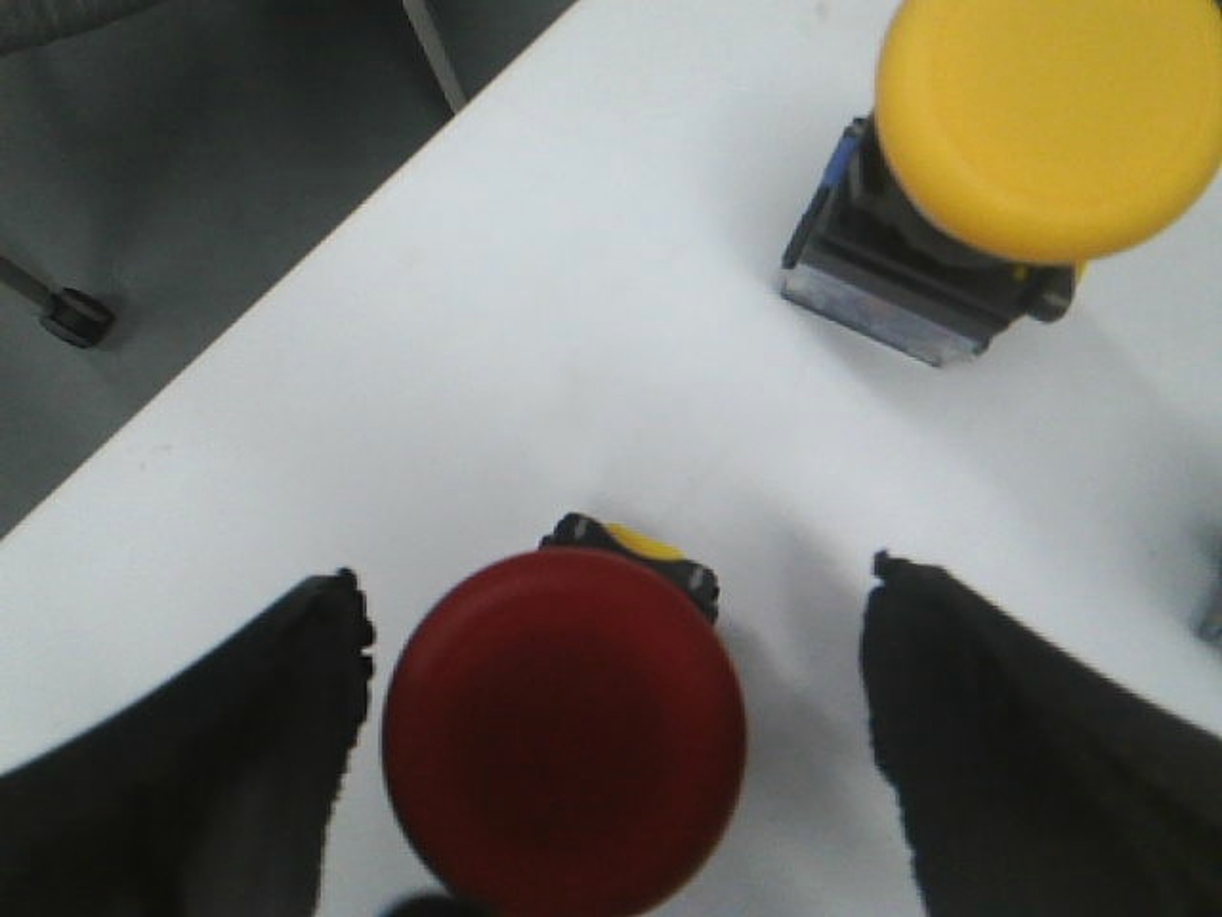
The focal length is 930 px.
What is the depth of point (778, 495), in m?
0.172
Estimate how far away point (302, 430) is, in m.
0.178
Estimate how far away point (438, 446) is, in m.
0.176
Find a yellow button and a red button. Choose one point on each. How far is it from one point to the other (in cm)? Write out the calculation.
Yellow button: pixel (1051, 128), depth ≈ 10.0 cm
Red button: pixel (566, 726), depth ≈ 9.6 cm
Difference in the image plane ≈ 8.0 cm
Depth difference = 10.0 − 9.6 = 0.4 cm
Distance = √(difference in the image plane² + depth difference²) = √(8.0² + 0.4²) = 8.0 cm
